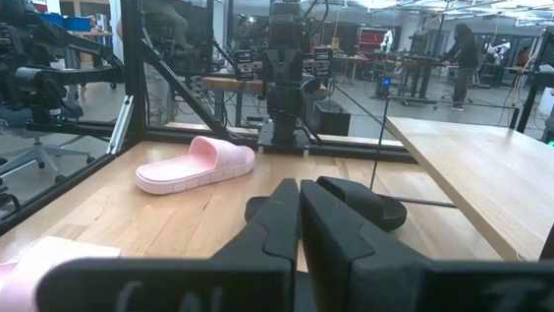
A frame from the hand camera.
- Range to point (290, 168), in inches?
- Approximately 26.5 in.
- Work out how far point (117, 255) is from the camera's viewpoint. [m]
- Close to 0.309 m.
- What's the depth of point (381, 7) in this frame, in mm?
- The camera is 3680 mm from point (381, 7).
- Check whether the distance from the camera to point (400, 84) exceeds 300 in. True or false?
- False.
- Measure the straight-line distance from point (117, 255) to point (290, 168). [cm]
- 41.4 cm
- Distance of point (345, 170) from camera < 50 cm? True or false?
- False.
